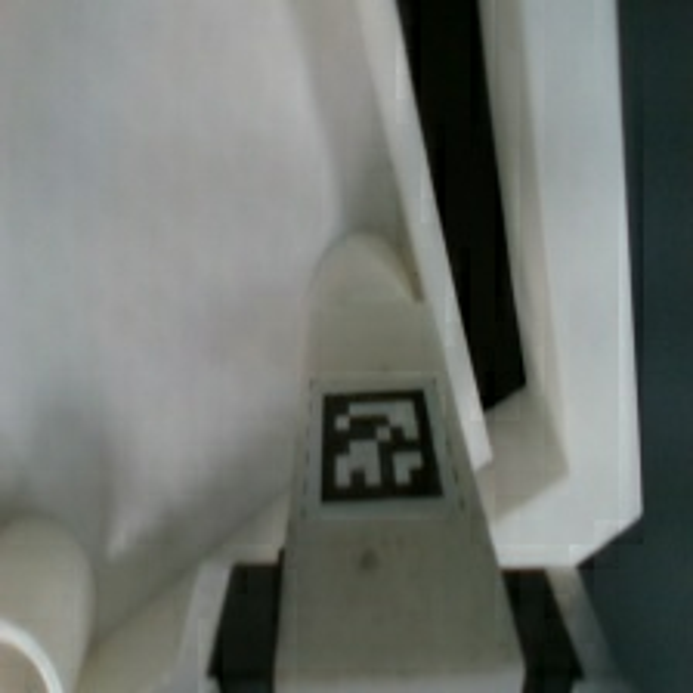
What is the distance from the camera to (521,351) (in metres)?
0.158

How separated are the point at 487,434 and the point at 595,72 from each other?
0.226 feet

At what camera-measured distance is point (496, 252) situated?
0.493ft

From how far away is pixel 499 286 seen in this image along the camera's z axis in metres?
0.153

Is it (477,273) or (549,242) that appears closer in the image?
(549,242)

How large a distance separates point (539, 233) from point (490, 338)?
39 mm

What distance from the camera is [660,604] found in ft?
0.644

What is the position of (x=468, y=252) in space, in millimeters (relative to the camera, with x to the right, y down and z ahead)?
(36, -15, 149)

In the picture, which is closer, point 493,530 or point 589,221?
point 589,221

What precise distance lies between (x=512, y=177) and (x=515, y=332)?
0.036 m

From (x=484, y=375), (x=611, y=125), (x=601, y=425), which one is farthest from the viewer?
(x=484, y=375)

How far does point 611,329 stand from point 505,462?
0.037 meters

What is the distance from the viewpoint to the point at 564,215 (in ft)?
0.386

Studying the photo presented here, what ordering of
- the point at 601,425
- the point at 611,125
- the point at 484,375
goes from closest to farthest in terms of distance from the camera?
1. the point at 611,125
2. the point at 601,425
3. the point at 484,375

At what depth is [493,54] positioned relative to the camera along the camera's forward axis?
0.413ft

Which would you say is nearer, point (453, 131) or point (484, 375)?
point (453, 131)

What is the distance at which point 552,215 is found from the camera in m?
0.117

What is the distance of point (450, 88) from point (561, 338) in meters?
0.049

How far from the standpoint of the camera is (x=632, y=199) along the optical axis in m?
0.155

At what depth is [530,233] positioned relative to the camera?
4.96 inches

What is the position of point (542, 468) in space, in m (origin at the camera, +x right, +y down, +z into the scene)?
(0.056, 0.021, 0.142)

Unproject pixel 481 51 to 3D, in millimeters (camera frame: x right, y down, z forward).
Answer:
(36, -45, 134)
